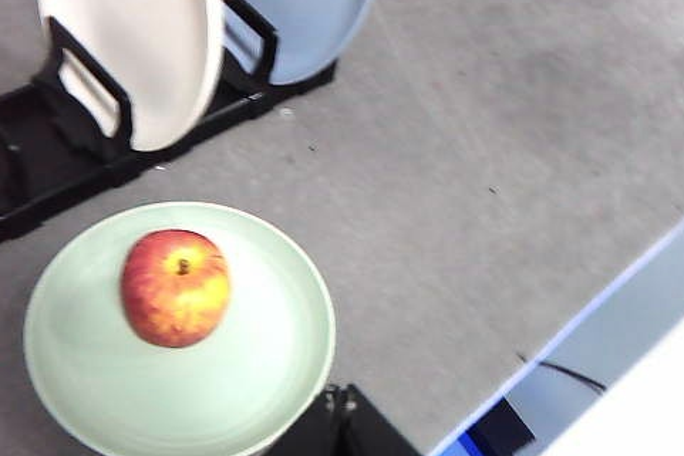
Q1. Would you be wrong to say the plate at x=205, y=404 is in neither the centre nor the left of the picture?
A1. yes

Q2. Suppose the picture is shown in a mirror. Does the apple then appear on the left?
A2. no

Q3. If a report wrongly lists one of the plate at x=205, y=404 or the apple as the smaller, which one does it list?
A3. the plate

Q4. To tow the apple further from the centre of the photo, which side of it should the rope be tied to, left or right?
A4. left

